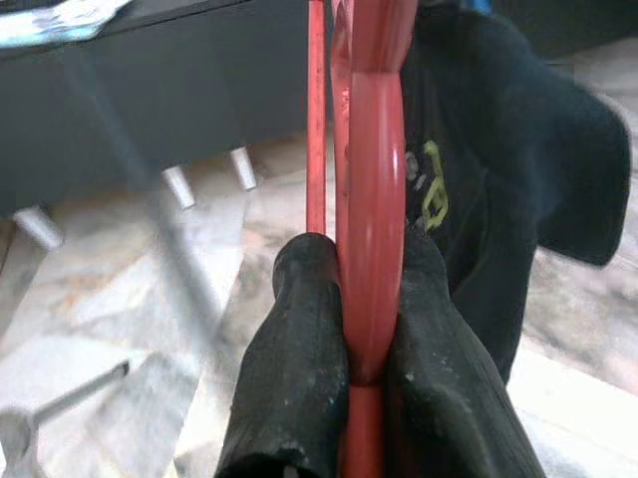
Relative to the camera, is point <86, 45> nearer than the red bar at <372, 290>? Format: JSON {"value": false}
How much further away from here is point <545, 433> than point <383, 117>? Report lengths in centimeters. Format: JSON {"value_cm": 67}
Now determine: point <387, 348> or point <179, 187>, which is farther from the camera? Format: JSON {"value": "point <179, 187>"}
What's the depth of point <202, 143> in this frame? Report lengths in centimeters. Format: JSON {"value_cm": 96}
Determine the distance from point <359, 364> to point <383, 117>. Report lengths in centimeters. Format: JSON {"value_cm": 4}
